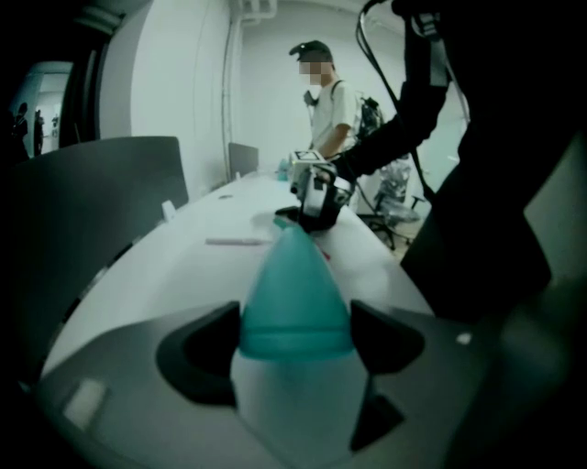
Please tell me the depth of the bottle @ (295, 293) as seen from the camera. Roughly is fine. 8 cm
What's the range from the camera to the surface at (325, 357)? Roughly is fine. 6 cm
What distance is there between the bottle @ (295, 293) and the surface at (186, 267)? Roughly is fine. 22 cm
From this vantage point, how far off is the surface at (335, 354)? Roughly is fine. 6 cm
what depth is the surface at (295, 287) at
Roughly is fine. 8 cm
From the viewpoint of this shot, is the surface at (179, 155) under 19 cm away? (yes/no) No
